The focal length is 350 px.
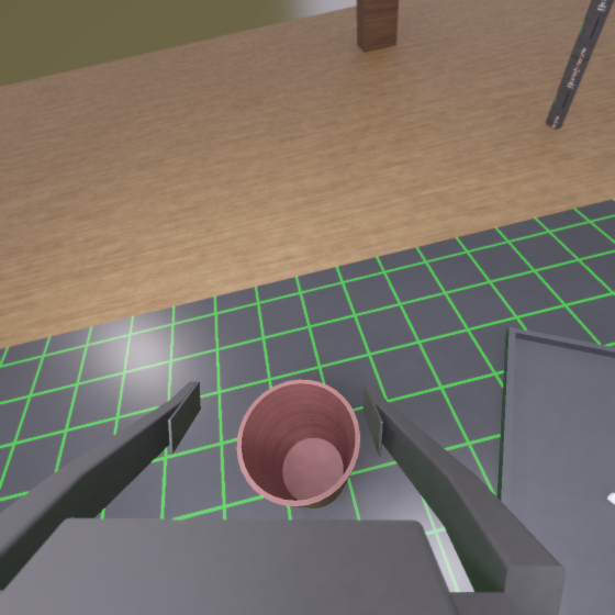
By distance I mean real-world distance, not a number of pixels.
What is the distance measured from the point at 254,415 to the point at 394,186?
152.6cm

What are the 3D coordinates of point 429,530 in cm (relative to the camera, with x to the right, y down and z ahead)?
(9.1, 16.6, 26.2)

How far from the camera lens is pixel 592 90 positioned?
1870mm

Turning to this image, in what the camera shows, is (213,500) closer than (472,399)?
Yes

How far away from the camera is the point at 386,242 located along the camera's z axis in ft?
4.461

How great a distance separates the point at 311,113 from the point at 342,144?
46.0 centimetres

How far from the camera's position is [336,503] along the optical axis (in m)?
0.282

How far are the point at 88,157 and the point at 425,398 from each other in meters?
2.603

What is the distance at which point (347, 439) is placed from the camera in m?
0.261

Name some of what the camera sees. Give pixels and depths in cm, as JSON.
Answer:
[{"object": "cup", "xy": [299, 444], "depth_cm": 31.1}]

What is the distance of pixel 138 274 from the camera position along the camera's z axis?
144.2 cm

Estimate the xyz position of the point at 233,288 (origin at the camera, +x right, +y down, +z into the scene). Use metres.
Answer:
(-0.277, -0.072, 1.317)

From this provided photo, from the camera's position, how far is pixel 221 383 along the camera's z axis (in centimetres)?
36.4

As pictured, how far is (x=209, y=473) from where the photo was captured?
12.18 inches

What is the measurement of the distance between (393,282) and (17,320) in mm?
1558

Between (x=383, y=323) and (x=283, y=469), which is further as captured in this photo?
(x=383, y=323)

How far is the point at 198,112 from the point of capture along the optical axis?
7.928 ft

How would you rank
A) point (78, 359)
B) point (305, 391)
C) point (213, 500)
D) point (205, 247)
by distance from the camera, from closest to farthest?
1. point (305, 391)
2. point (213, 500)
3. point (78, 359)
4. point (205, 247)
